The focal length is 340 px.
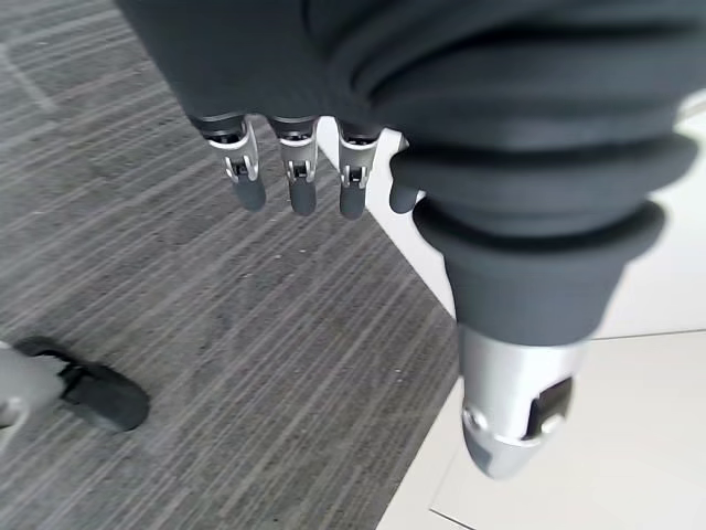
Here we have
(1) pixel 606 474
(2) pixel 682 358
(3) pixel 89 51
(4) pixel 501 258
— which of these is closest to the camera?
(4) pixel 501 258

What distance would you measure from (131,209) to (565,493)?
2.645 feet

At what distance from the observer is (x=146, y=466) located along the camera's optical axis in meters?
0.51

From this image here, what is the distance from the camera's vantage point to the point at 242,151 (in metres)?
0.14

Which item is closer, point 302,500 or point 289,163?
point 289,163

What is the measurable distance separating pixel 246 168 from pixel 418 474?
2.355 ft

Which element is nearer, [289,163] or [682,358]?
[289,163]

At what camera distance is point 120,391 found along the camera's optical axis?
500mm

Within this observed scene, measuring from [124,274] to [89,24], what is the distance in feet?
1.55

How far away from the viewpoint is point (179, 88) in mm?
93

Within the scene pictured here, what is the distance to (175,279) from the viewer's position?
1.960 feet

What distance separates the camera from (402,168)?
6.4 centimetres

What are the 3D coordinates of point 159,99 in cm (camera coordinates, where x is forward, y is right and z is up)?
(65.9, -38.4, 35.2)

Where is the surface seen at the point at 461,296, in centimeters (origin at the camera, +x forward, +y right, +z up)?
(6.6, 1.9, -0.2)

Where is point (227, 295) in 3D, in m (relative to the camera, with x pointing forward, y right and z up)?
(0.635, -0.245, -0.020)

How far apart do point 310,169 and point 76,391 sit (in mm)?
507

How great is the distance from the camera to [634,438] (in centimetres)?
48.1

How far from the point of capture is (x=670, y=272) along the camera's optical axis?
0.53 metres

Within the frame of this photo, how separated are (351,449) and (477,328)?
0.69 metres

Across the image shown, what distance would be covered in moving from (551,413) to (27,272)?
678mm

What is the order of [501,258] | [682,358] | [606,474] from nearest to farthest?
[501,258]
[606,474]
[682,358]

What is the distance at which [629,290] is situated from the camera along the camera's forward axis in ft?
1.93

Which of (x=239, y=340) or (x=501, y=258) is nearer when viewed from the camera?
(x=501, y=258)
